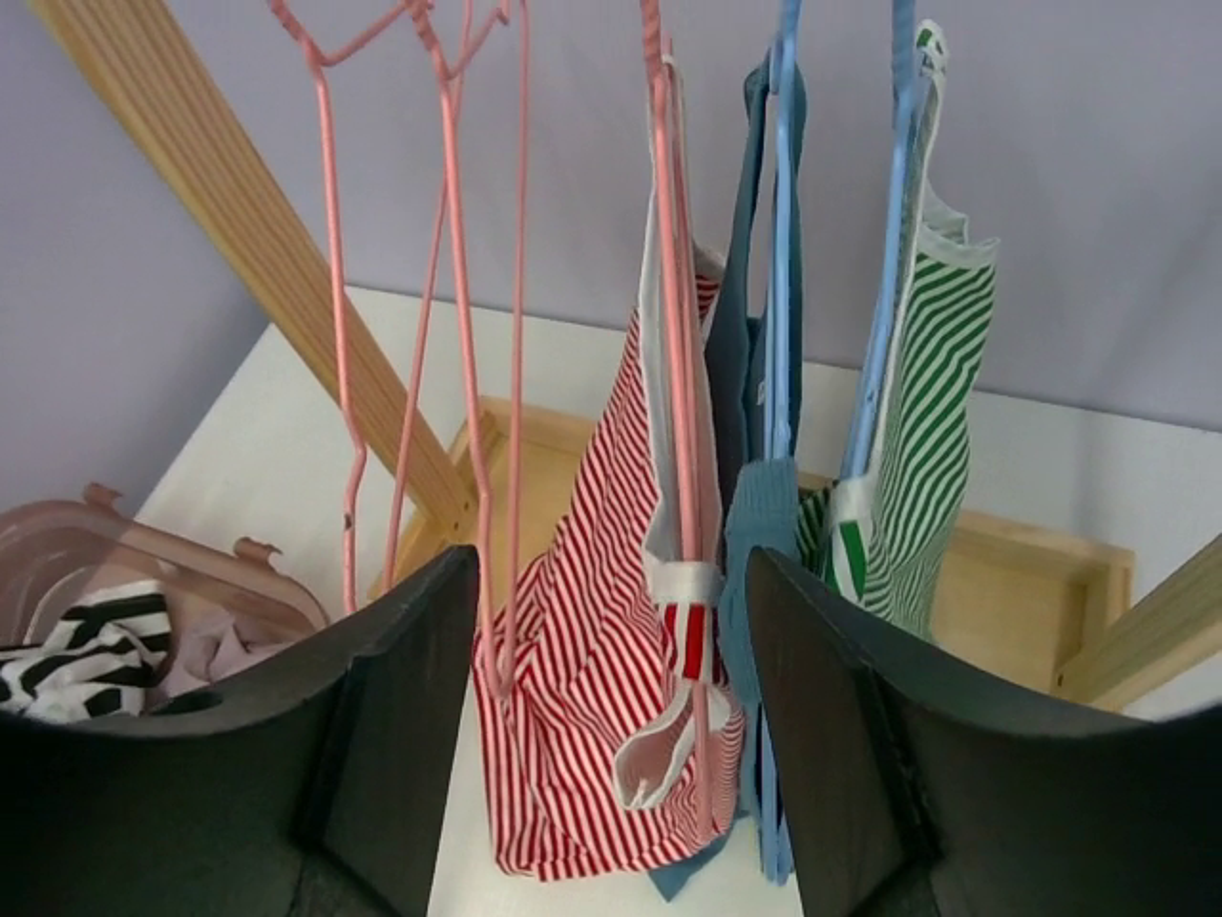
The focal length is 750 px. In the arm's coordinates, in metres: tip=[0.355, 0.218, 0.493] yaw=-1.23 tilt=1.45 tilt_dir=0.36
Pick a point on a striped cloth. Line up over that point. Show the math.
Striped cloth: at (596, 679)
Spot straight below the gripper: (710, 829)
Offset right in the picture ≈ -0.080 m
Offset up in the picture ≈ 0.110 m
Picture right, in the arm's axes = (cos(yaw), sin(yaw)) = (cos(-1.23), sin(-1.23)) = (0.334, -0.942)
Picture up, in the arm's axes = (-sin(yaw), cos(yaw)) = (0.942, 0.334)
Move = offset right × picture right + offset up × picture up = -0.080 × (0.334, -0.942) + 0.110 × (0.942, 0.334) = (0.077, 0.112) m
Target = tip + move = (0.355, 0.218) + (0.077, 0.112) = (0.432, 0.330) m
Distance to move = √(0.077² + 0.112²) = 0.136 m
Lined up before the move (within 0.02 m)? 0.136 ≥ 0.02, so no
